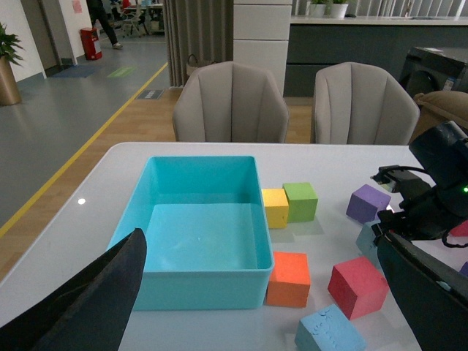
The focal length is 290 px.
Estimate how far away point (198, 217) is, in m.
0.634
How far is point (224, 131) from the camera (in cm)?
110.0
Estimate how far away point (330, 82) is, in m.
1.012
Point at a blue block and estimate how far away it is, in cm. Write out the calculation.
Position in the image: (325, 330)
Edges: (297, 327), (355, 327)
Size in the image = 355 - 297 = 58 px
True size ≈ 7.1 cm
Distance = focal length × true size / size in the image = 290 × 7.1 / 58 = 35.5 cm
